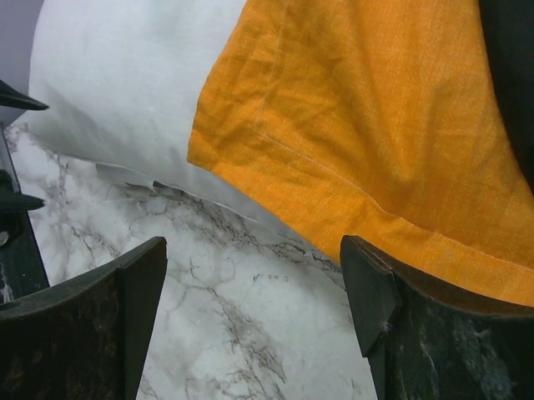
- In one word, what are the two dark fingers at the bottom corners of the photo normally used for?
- Gripping
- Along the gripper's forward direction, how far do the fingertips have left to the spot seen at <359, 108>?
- 6.9 cm
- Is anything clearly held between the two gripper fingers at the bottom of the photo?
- No, nothing is clearly held
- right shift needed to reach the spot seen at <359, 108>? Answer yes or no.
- yes
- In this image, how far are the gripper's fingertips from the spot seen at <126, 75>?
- 20.6 cm
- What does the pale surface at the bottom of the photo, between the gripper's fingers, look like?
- White marble with grey veins
